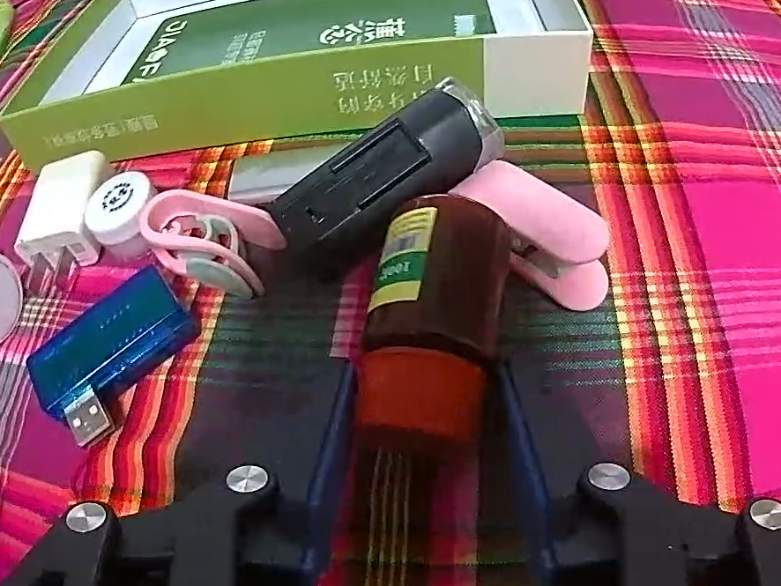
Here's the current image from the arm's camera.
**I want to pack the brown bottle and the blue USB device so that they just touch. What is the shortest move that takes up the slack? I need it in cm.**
5.4

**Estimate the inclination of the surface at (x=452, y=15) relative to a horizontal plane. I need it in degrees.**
1

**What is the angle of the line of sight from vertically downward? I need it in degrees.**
34

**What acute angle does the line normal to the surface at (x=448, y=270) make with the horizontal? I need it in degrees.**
75

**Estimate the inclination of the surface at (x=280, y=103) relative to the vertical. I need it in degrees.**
0

